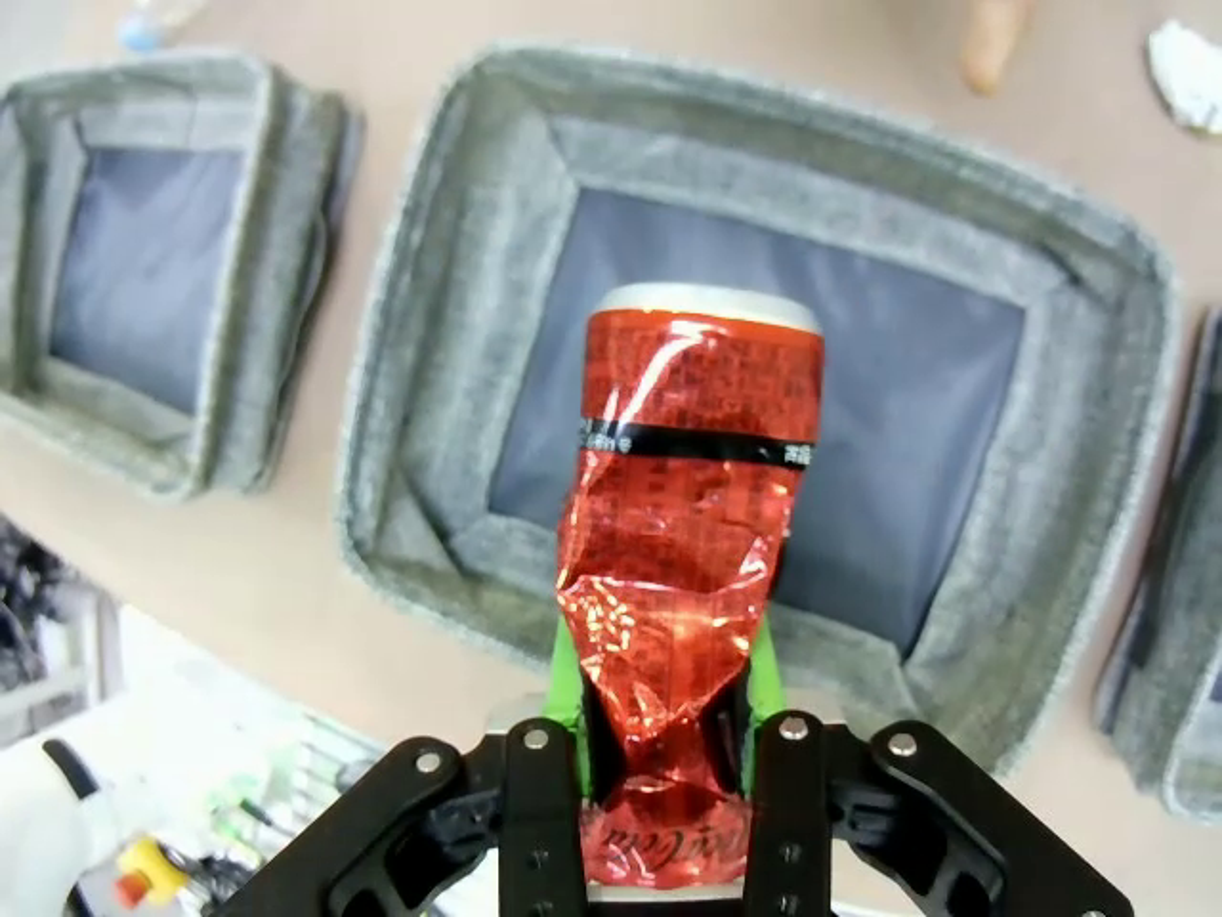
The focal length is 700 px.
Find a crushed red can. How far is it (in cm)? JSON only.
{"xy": [701, 373], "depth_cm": 12.8}
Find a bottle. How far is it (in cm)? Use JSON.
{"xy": [142, 27], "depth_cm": 32.0}
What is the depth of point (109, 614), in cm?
154.0
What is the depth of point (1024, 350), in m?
0.261
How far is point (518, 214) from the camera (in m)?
0.299
